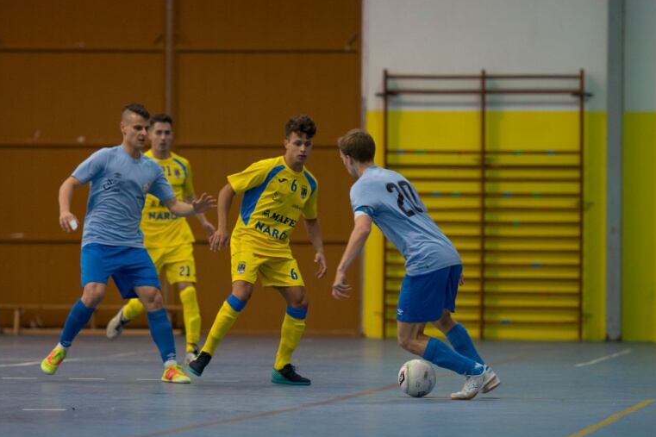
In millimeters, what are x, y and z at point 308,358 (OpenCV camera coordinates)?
(-198, 1404, 24234)

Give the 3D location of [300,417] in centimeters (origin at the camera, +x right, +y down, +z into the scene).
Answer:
(-15, 108, 1310)

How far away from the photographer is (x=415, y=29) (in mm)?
33344

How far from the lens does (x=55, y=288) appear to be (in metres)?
34.3

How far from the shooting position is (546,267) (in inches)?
1298

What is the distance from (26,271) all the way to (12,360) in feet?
39.5

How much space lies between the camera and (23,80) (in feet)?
113

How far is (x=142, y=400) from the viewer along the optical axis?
14906 mm

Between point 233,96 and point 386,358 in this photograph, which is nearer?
point 386,358

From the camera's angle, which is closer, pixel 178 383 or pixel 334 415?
pixel 334 415

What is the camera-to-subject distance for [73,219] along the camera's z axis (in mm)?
16625

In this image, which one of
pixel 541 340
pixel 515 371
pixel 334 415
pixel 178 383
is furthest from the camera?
pixel 541 340

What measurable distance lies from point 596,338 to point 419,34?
4807mm

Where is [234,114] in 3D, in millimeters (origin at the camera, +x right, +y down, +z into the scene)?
(-1320, -1465, 34063)

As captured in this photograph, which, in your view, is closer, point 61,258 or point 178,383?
point 178,383

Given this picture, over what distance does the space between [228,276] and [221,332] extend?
16.2 metres

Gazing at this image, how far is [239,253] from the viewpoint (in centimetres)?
1805

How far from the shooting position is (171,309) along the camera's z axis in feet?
109

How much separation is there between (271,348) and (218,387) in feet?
34.7

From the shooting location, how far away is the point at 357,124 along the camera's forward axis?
33.6 meters

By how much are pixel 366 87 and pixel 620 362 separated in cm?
1042

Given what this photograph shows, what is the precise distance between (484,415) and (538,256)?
1973 cm

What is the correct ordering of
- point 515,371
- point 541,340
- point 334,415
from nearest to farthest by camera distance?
point 334,415, point 515,371, point 541,340
